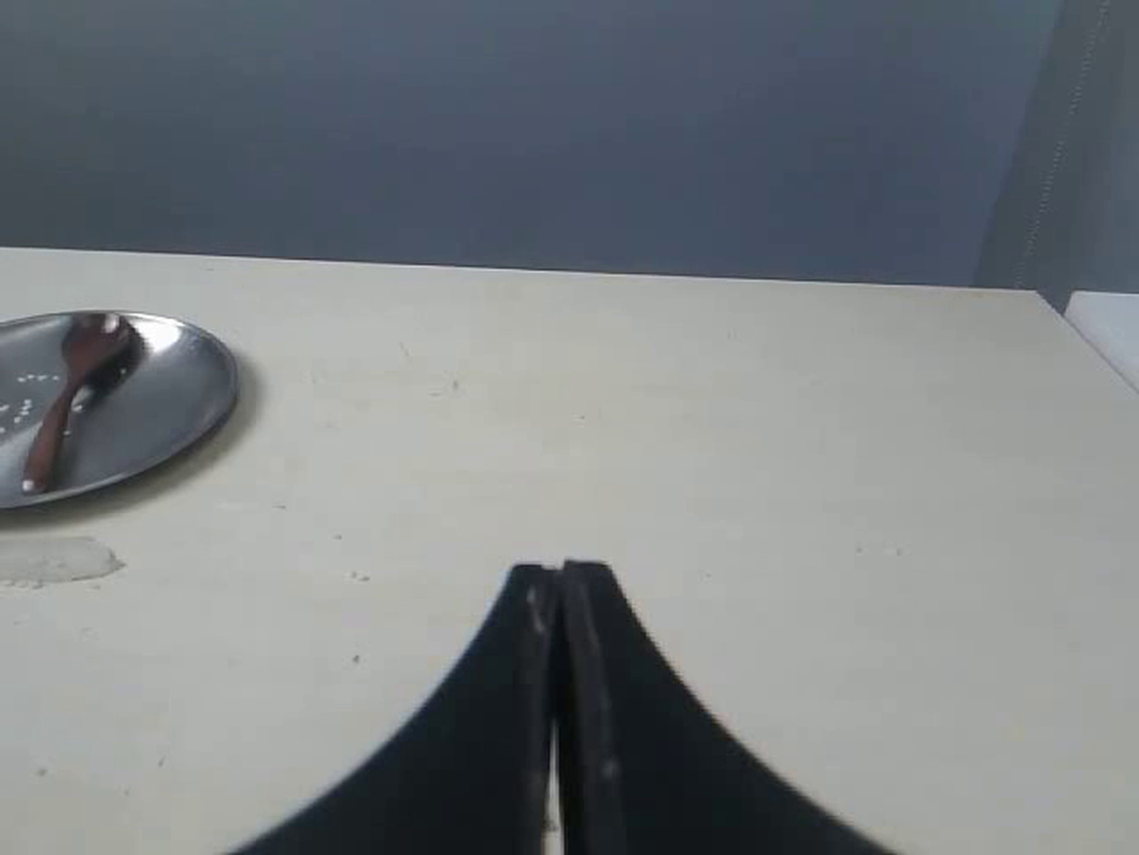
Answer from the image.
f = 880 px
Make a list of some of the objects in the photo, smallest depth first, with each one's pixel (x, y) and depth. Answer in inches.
1. round metal tray: [180, 383], 20.9 in
2. brown wooden spoon: [93, 341], 21.8 in

